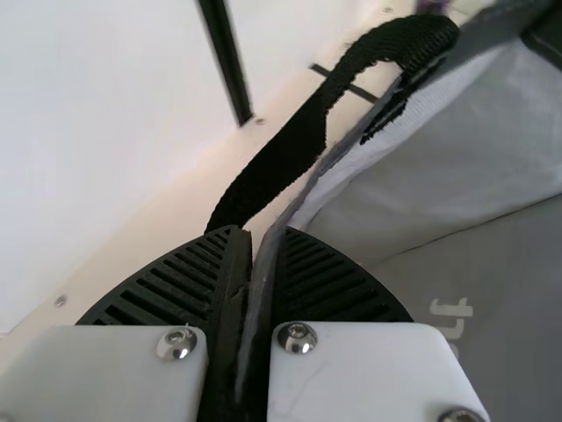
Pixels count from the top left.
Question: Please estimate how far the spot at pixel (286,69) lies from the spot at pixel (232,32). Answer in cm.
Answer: approx 16.8 centimetres

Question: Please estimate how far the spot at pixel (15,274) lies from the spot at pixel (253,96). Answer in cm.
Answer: approx 45.2 centimetres

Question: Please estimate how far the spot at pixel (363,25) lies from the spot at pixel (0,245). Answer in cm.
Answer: approx 74.4 centimetres

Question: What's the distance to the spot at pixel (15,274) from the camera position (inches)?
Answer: It's about 18.2 inches away.

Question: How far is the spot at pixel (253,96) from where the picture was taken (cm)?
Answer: I'd say 61.2 centimetres.

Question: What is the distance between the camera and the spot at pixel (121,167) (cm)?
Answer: It's about 48.8 centimetres away.

